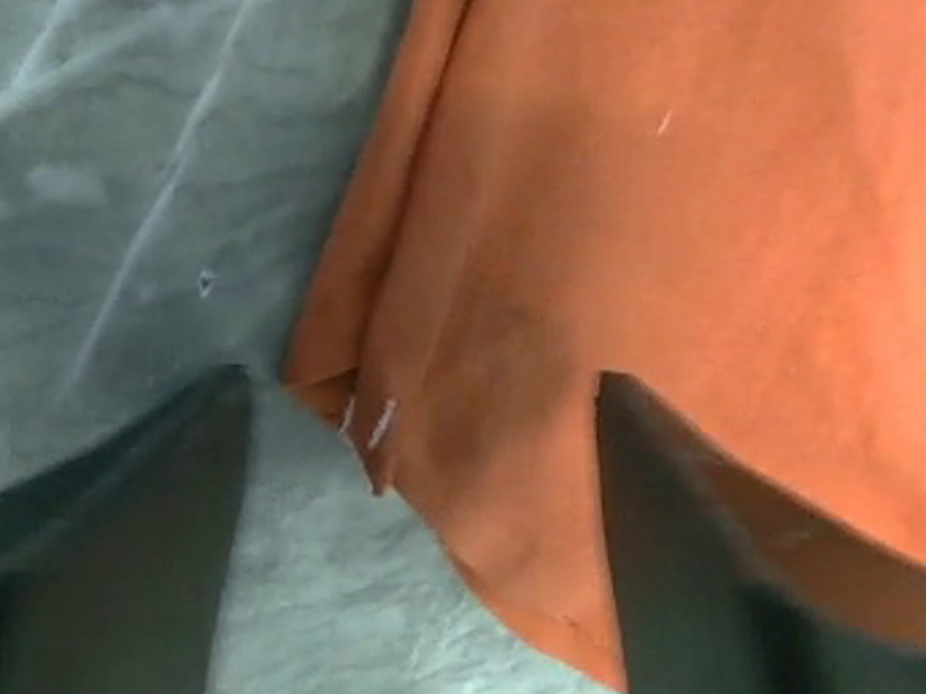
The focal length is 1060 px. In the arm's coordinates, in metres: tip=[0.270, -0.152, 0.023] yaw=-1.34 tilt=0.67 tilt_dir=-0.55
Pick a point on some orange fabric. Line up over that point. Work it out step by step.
Orange fabric: pixel (778, 103)
Spot straight below the gripper: (398, 370)
Error right in the picture: about 0.067 m
Error up in the picture: about 0.032 m
Picture right, in the arm's axes = (cos(yaw), sin(yaw)) = (cos(-1.34), sin(-1.34)) = (0.229, -0.973)
Picture up, in the arm's axes = (-sin(yaw), cos(yaw)) = (0.973, 0.229)
Move = error right * picture right + error up * picture up = 0.067 * (0.229, -0.973) + 0.032 * (0.973, 0.229) = (0.046, -0.058) m
Goal = tip + move = (0.270, -0.152) + (0.046, -0.058) = (0.316, -0.210) m
Distance to move = sqrt(0.046^2 + (-0.058)^2) = 0.074 m
Lined up before moving (within 0.02 m)? 0.074 >= 0.02, so no
